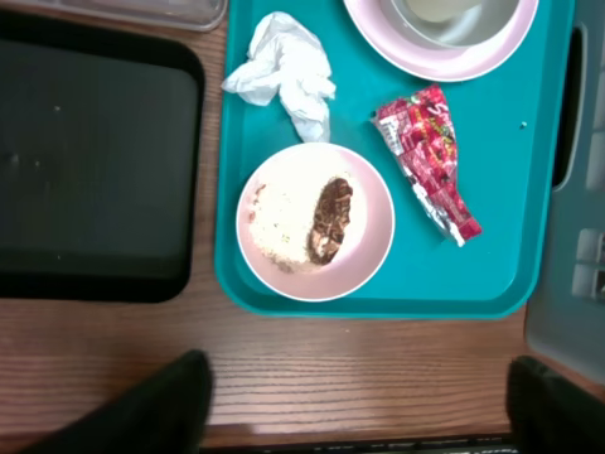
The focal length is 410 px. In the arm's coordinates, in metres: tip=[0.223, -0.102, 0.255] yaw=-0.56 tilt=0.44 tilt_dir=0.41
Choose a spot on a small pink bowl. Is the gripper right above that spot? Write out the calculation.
Small pink bowl: pixel (319, 285)
Where the gripper would land: (280, 241)
Offset right in the image ≈ 0.030 m
Offset up in the image ≈ -0.036 m
Image right, in the arm's axes = (cos(yaw), sin(yaw)) = (cos(-0.56), sin(-0.56)) = (0.847, -0.531)
Image up, in the arm's axes = (-sin(yaw), cos(yaw)) = (0.531, 0.847)
Move = offset right × image right + offset up × image up = 0.030 × (0.847, -0.531) + (-0.036) × (0.531, 0.847) = (0.006, -0.046) m
New position = tip + move = (0.223, -0.102) + (0.006, -0.046) = (0.229, -0.148) m
Length of the move = √(0.006² + (-0.046)²) = 0.046 m
Lined up (within 0.02 m)? 0.046 ≥ 0.02, so no
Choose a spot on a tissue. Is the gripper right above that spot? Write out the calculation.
Tissue: pixel (286, 69)
Where the gripper would land: (280, 241)
Offset right in the image ≈ 0.002 m
Offset up in the image ≈ 0.124 m
Image right, in the arm's axes = (cos(yaw), sin(yaw)) = (cos(-0.56), sin(-0.56)) = (0.847, -0.531)
Image up, in the arm's axes = (-sin(yaw), cos(yaw)) = (0.531, 0.847)
Move = offset right × image right + offset up × image up = 0.002 × (0.847, -0.531) + 0.124 × (0.531, 0.847) = (0.068, 0.104) m
New position = tip + move = (0.223, -0.102) + (0.068, 0.104) = (0.291, 0.002) m
Length of the move = √(0.068² + 0.104²) = 0.124 m
Lined up (within 0.02 m)? 0.124 ≥ 0.02, so no
